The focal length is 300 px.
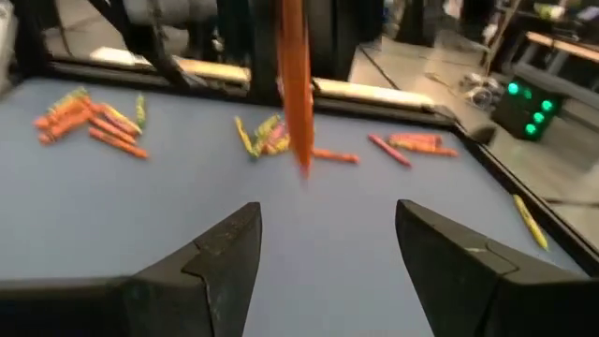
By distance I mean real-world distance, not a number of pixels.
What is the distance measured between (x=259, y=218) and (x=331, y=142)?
0.379 m

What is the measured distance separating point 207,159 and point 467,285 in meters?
0.350

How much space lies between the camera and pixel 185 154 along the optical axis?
382mm

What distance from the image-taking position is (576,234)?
35.2 centimetres

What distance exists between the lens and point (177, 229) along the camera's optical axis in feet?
0.926

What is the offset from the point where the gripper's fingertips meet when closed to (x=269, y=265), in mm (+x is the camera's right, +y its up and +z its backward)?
(-37, -68, -159)

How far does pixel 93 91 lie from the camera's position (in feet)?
1.552

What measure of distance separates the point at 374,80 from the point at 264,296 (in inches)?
139.15

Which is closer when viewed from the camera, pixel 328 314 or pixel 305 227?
pixel 328 314

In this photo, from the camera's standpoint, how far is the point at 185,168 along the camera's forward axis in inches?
14.12

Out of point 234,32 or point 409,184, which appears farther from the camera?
point 409,184

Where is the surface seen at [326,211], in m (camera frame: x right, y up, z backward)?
(0.029, -0.049, -0.339)

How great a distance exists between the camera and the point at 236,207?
0.319 metres

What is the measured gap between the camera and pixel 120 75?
0.505 metres

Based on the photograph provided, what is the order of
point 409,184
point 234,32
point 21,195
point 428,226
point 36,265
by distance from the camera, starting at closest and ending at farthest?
1. point 428,226
2. point 234,32
3. point 36,265
4. point 21,195
5. point 409,184

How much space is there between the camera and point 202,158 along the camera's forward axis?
0.380 m

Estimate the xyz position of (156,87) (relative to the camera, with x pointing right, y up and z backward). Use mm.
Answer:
(-238, 132, -507)

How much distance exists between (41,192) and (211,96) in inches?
11.33

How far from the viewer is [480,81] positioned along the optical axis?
12.074ft

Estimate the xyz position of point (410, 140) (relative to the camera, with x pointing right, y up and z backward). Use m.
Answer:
(0.184, 0.043, -0.506)

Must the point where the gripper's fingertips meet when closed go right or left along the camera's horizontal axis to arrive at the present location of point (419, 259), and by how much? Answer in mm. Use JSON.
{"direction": "right", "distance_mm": 24}

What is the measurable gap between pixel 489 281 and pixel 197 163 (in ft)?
1.152

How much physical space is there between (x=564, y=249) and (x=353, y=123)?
335 mm

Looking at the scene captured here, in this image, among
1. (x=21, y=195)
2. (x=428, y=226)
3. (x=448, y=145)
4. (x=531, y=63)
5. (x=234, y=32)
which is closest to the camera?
(x=428, y=226)

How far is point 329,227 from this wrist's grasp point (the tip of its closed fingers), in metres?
0.214

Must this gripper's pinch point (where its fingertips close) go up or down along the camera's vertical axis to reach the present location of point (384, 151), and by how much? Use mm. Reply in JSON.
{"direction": "up", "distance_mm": 43}

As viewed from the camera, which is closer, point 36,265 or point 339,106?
point 36,265
